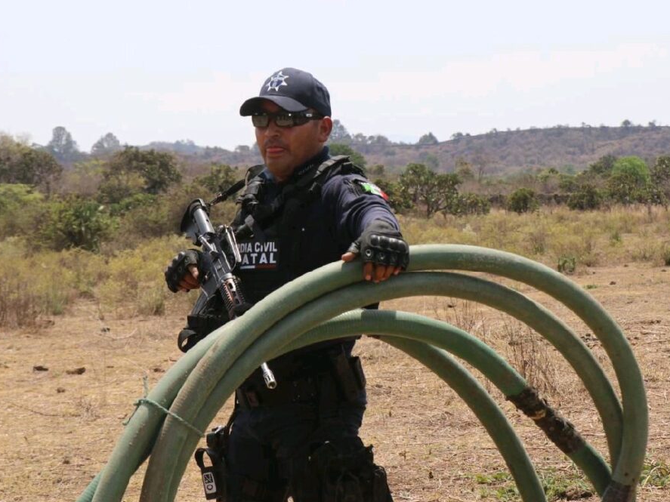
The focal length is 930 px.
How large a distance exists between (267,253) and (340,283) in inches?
22.4

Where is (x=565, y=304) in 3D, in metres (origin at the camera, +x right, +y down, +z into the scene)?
(0.65, 0.15, 2.64)

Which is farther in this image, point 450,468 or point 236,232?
point 450,468

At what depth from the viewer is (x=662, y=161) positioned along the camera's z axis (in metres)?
30.5

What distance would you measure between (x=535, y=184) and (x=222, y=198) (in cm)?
4151

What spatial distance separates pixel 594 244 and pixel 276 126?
13869mm

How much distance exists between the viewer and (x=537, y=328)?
2685 mm

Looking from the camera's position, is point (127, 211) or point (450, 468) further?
point (127, 211)

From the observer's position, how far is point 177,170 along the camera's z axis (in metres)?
34.7

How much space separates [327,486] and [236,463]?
35 cm

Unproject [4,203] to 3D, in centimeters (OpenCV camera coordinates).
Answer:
(-830, -119, 2310)

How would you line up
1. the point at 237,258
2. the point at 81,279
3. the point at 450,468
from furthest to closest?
the point at 81,279
the point at 450,468
the point at 237,258

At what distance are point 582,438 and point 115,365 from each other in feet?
18.7

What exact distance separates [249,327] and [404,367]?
474 cm

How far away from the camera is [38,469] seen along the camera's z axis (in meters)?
5.21

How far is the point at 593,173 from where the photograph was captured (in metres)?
44.4

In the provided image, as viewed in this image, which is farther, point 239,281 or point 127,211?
point 127,211

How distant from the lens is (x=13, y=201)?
80.8 ft

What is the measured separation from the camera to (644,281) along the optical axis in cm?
1123

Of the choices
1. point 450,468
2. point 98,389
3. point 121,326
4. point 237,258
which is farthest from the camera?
point 121,326

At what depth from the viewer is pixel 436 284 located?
254 centimetres

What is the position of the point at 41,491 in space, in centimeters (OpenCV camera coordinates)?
(-154, 127, 485)

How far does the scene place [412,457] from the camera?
4.88 m
